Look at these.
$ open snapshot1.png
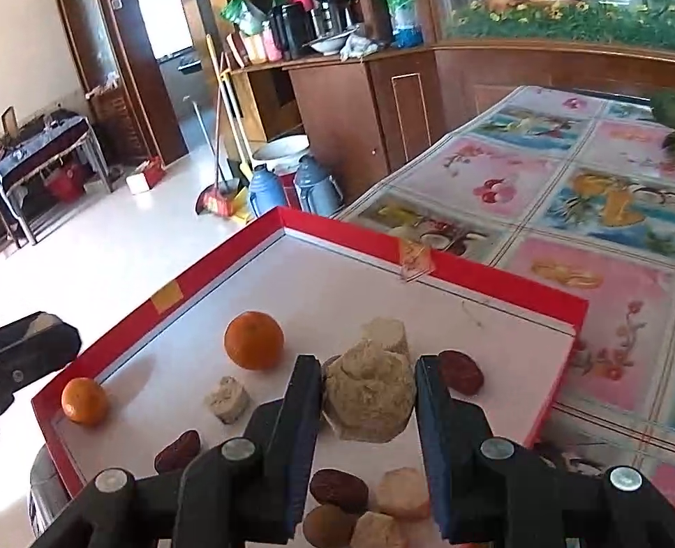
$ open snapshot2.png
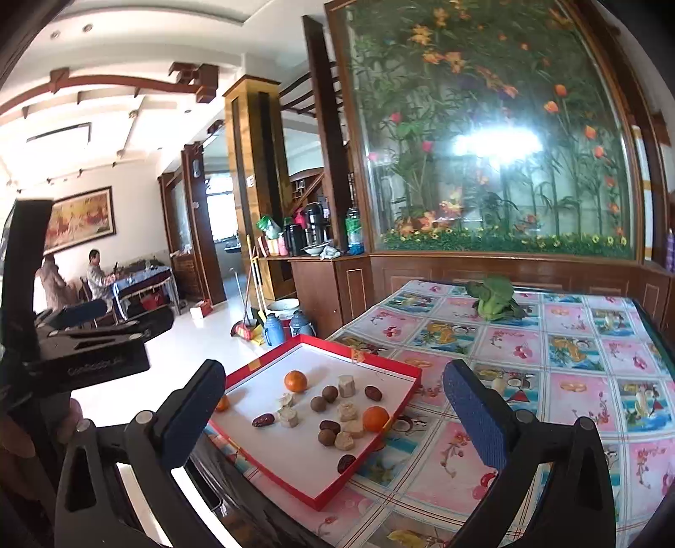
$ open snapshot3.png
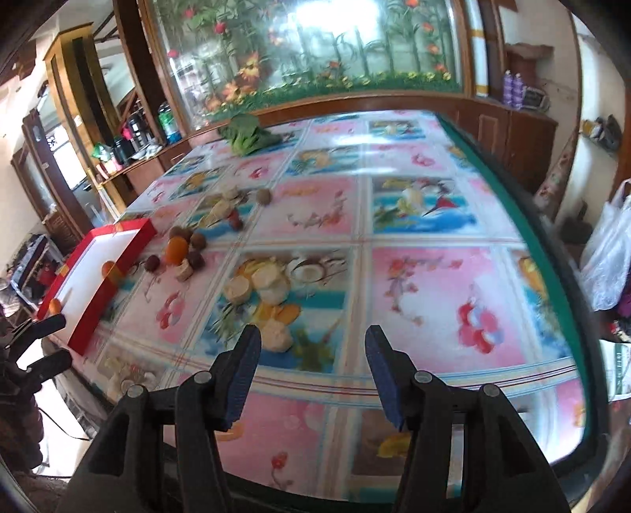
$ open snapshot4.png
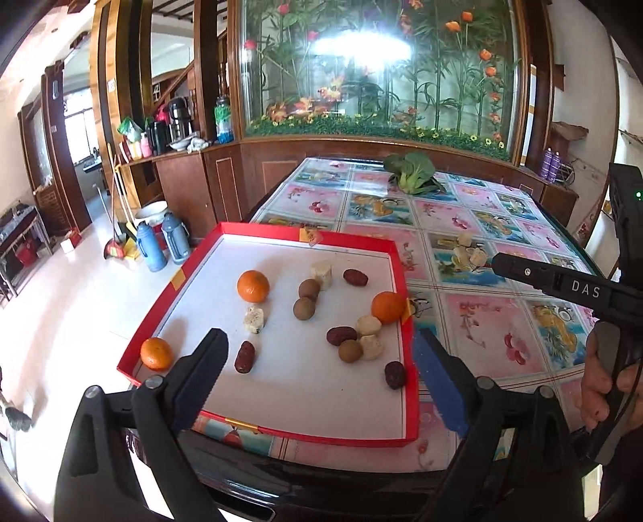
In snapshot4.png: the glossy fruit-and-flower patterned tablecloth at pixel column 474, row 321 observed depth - 24 cm
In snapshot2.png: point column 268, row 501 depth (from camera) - 20 cm
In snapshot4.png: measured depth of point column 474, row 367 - 20 cm
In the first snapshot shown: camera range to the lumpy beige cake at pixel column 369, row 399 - 11 cm
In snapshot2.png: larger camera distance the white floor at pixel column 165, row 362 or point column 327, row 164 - The white floor at pixel column 165, row 362
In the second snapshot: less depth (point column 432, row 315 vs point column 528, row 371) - Point column 528, row 371
